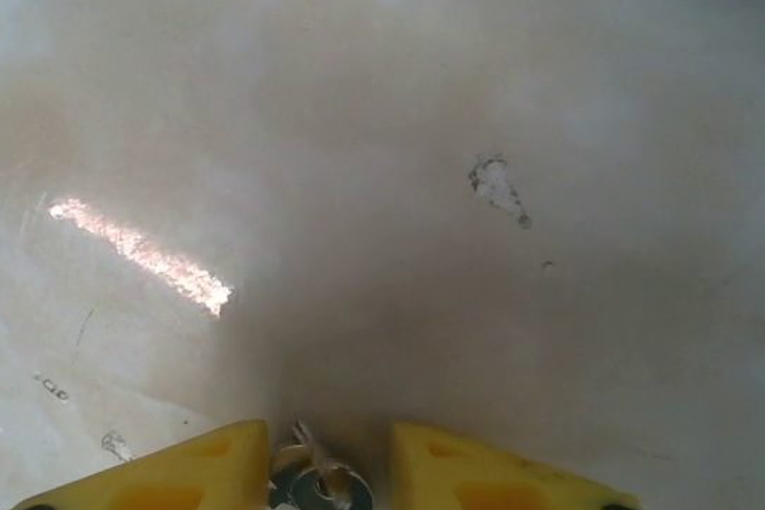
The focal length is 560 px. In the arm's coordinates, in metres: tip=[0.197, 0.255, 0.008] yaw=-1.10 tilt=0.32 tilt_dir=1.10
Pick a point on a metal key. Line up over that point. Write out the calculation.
Metal key: at (327, 500)
Where the gripper would land: (330, 447)
Error right in the image ≈ 0.000 m
Error up in the image ≈ -0.009 m
Image right, in the arm's axes = (cos(yaw), sin(yaw)) = (cos(-1.10), sin(-1.10)) = (0.454, -0.891)
Image up, in the arm's axes = (-sin(yaw), cos(yaw)) = (0.891, 0.454)
Move = error right · image right + error up · image up = 0.000 · (0.454, -0.891) + (-0.009) · (0.891, 0.454) = (-0.008, -0.004) m
Goal = tip + move = (0.197, 0.255) + (-0.008, -0.004) = (0.189, 0.251) m
Distance to move = √((-0.008)² + (-0.004)²) = 0.009 m
Lined up before the move (within 0.02 m)? 0.009 < 0.02, so yes
